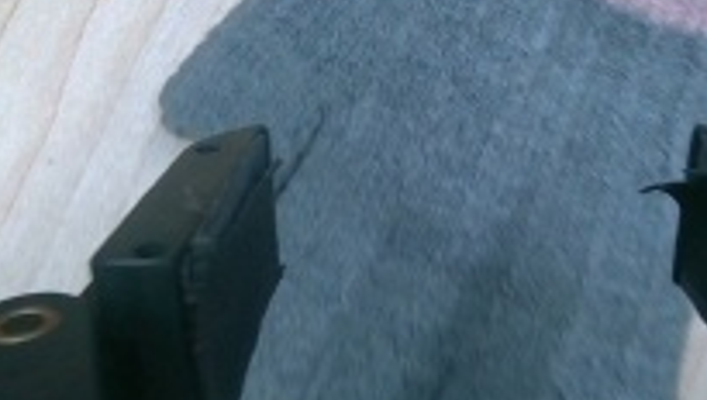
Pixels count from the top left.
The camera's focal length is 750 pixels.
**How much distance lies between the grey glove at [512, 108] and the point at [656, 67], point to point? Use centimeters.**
In the real scene, the grey glove at [512, 108] and the point at [656, 67] are separated by 3.4 centimeters, point to point.

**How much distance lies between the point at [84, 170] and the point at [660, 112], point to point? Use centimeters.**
In the real scene, the point at [84, 170] and the point at [660, 112] are separated by 12.2 centimeters, point to point.

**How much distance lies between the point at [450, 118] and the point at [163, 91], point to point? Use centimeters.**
In the real scene, the point at [450, 118] and the point at [163, 91] are separated by 6.0 centimeters, point to point.

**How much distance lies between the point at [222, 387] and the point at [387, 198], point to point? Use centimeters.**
In the real scene, the point at [222, 387] and the point at [387, 198] are separated by 7.6 centimeters, point to point.

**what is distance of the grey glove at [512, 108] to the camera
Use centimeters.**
The estimated depth of the grey glove at [512, 108] from the camera is 15.9 centimeters.

